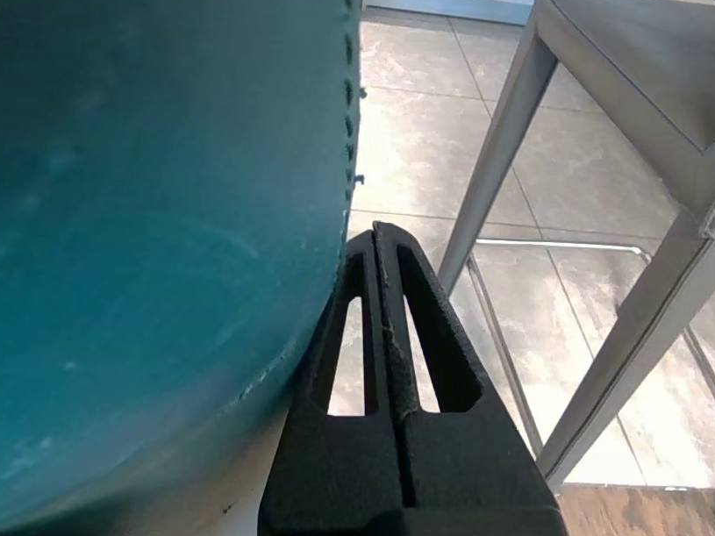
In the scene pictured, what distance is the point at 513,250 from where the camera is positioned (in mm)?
1306

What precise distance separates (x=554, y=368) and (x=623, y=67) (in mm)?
615

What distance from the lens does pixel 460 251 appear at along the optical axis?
41.17 inches

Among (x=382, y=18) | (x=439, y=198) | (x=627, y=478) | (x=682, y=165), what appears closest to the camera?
(x=682, y=165)

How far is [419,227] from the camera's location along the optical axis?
130.3cm

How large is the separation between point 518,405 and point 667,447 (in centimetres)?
26.4

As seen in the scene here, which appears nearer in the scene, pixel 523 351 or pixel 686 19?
pixel 686 19

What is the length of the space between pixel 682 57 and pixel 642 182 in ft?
3.633

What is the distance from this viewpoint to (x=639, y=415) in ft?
3.396

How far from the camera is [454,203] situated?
54.75 inches

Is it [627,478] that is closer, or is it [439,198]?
[627,478]

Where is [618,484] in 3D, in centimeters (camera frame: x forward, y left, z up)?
(93.0, -41.9, -34.9)

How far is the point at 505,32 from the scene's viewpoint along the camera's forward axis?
2.236 metres

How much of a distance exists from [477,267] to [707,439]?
51.4 centimetres

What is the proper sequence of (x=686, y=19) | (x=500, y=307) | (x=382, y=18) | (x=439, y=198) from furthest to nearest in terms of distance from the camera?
(x=382, y=18), (x=439, y=198), (x=500, y=307), (x=686, y=19)

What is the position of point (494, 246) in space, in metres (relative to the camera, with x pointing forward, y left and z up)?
(1.302, -0.309, 0.050)

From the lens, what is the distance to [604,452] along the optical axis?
96.7cm

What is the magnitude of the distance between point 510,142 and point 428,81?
1.027m

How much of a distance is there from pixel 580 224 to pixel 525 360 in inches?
19.74

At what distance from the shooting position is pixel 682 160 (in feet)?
1.696

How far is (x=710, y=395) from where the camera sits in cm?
110.0

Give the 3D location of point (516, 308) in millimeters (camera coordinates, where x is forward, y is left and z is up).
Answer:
(1171, -322, -82)

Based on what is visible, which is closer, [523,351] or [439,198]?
[523,351]
